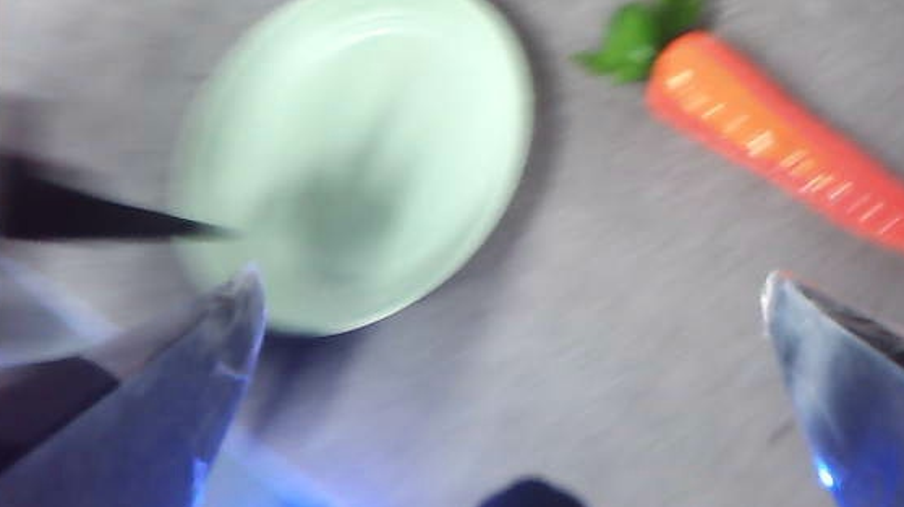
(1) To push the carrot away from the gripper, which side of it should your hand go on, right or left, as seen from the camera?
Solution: Left.
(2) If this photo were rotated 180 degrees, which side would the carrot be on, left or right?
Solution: Left.
